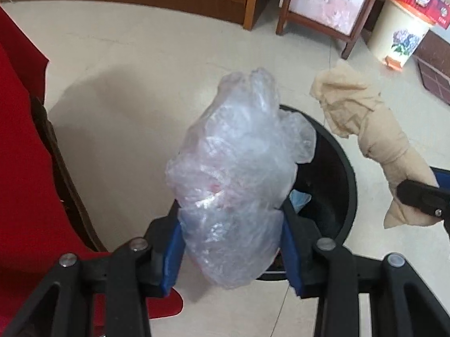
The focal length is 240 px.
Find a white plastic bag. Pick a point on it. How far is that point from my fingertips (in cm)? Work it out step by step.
Where the fingertips would meet: pixel (230, 200), depth: about 13.1 cm
White plastic bag: pixel (232, 173), depth: about 8.7 cm
Forward = object depth - fingertip depth = 8.7 - 13.1 = -4.4 cm
Right of the fingertips: about 0.1 cm
Down from the fingertips: about -2.2 cm
Distance = sqrt(forward^2 + right^2 + down^2) = sqrt((-4.4)^2 + 0.1^2 + (-2.2)^2) = 4.9 cm
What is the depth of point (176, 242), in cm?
8.0
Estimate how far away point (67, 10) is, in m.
0.929
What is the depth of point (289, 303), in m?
0.404
